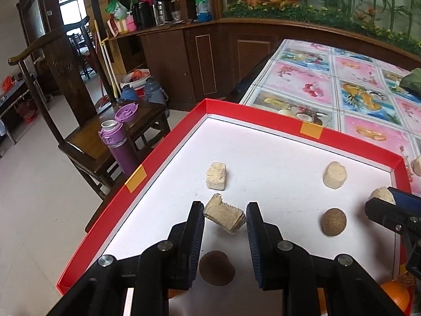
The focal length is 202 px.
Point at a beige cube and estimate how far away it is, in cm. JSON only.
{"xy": [216, 176], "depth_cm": 17.5}
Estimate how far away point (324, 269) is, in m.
0.07
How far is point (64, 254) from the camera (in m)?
0.79
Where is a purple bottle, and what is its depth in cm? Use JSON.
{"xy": [119, 143], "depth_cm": 43.7}
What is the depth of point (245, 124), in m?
0.25
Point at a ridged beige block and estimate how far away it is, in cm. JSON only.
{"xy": [226, 220], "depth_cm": 11.0}
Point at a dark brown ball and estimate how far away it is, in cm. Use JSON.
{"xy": [217, 267], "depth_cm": 12.1}
